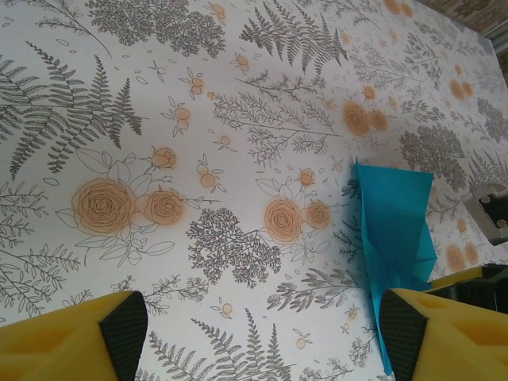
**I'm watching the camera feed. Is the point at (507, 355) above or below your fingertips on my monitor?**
Below

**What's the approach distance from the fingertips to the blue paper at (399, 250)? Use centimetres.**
18.7 cm

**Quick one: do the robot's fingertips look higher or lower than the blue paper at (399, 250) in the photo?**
Lower

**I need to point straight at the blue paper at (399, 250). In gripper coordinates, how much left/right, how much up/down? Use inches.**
Right 5.6 in, down 4.7 in

